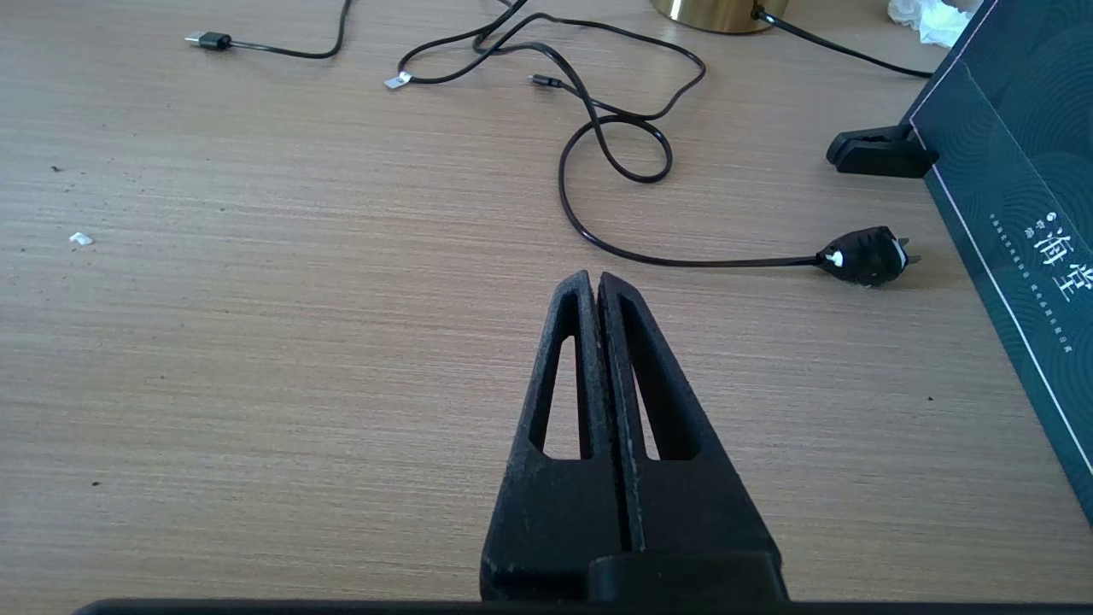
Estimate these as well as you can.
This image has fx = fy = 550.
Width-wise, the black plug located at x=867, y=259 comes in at 1.2 inches.
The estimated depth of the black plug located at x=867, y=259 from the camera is 11.3 inches.
